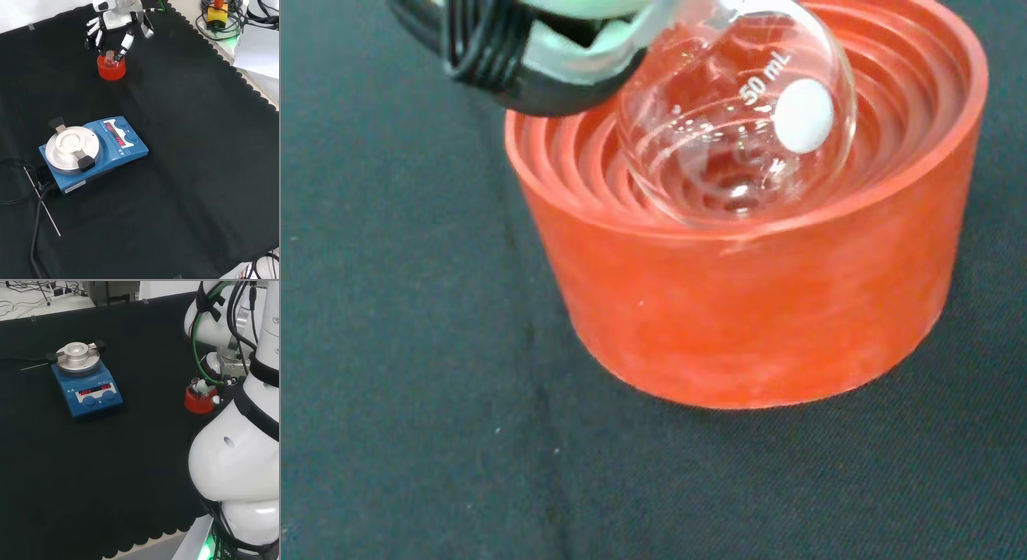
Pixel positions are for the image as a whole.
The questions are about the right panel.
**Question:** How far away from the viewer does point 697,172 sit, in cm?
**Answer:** 14.7 centimetres

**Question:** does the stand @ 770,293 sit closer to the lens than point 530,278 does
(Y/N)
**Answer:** Y

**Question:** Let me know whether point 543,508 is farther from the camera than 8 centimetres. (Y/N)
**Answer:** Y

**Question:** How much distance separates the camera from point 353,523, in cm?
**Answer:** 14.2 centimetres

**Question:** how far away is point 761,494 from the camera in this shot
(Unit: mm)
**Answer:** 133 millimetres

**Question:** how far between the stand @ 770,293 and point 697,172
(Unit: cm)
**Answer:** 3.8 centimetres

